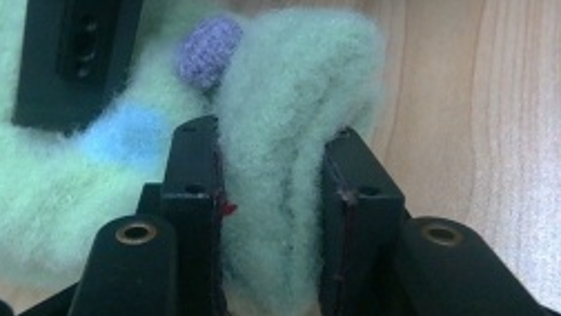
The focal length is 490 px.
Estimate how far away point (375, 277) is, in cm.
7.6
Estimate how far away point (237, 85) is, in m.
0.10
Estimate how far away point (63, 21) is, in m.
0.10
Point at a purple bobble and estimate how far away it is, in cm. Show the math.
Position in the image: (210, 52)
Edge pixels: (189, 85), (225, 13)
Size in pixels = sqrt((225 - 189)^2 + (85 - 13)^2) = 80 px
True size ≈ 1.7 cm
Depth = focal length * true size / size in pixels = 490 * 1.7 / 80 = 10.4 cm
